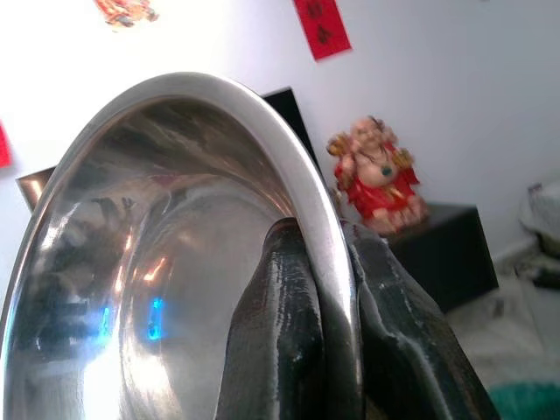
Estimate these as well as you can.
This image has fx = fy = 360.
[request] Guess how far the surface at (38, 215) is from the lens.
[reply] 6.0 inches
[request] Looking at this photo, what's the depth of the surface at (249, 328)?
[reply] 2.3 inches
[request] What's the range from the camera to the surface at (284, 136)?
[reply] 3.0 inches
